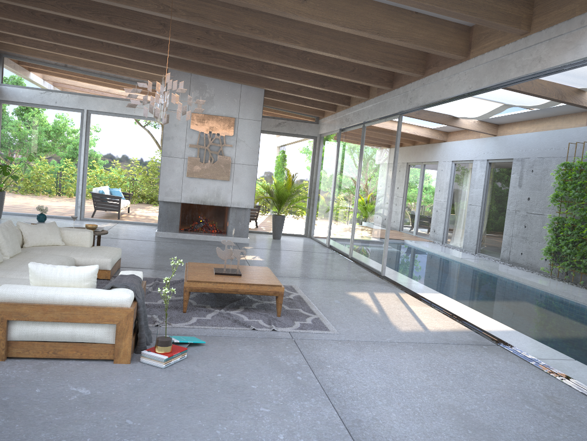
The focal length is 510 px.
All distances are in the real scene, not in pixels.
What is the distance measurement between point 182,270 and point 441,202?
10.1 m

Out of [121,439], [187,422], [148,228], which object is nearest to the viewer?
[121,439]

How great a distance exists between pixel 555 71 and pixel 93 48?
8.15m

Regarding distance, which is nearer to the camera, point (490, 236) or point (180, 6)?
point (180, 6)

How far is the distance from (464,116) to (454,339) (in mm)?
8151

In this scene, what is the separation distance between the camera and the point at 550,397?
3.92 metres

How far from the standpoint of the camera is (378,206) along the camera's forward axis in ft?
29.8

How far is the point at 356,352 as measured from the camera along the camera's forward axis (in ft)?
14.9

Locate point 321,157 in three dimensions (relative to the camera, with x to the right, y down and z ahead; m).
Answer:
(0.72, -1.64, 13.14)

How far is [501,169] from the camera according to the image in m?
12.7

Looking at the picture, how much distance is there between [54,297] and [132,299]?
1.76 ft

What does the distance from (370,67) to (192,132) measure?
4.23 meters

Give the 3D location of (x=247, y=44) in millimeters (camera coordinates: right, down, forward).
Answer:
(-719, -2738, 7923)

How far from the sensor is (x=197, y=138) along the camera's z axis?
10.8 meters

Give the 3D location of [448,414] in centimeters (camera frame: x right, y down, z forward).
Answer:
(105, 131, 344)

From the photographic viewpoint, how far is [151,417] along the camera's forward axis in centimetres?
300

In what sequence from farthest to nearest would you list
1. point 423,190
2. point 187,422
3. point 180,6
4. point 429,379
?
point 423,190, point 180,6, point 429,379, point 187,422

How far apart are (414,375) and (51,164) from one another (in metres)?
10.9

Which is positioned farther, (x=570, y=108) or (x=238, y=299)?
(x=570, y=108)

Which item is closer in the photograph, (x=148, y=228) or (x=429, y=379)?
(x=429, y=379)

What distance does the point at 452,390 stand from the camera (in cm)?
388

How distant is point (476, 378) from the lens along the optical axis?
419cm

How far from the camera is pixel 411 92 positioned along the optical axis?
7.72 meters
